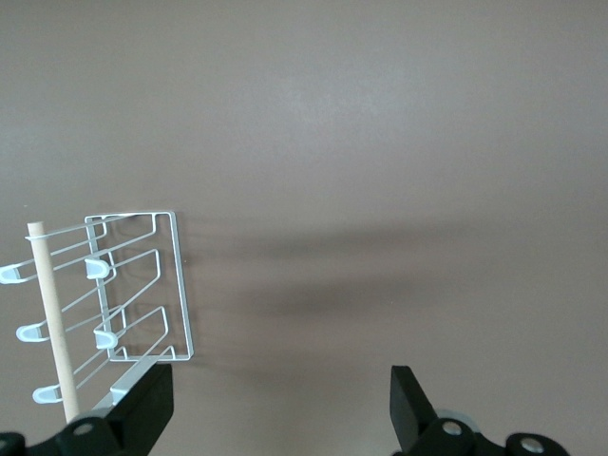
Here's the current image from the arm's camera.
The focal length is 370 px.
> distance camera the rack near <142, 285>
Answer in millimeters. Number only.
542
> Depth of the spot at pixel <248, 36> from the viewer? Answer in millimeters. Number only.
460
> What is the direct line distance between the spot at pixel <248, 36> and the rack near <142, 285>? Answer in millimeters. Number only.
375
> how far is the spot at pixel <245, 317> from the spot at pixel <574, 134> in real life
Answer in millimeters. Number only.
494
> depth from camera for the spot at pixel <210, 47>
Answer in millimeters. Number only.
467
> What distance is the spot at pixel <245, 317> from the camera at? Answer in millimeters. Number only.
538
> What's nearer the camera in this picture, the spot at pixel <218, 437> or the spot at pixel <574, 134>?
spot at pixel <574, 134>
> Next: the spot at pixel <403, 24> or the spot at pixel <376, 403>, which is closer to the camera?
spot at pixel <403, 24>
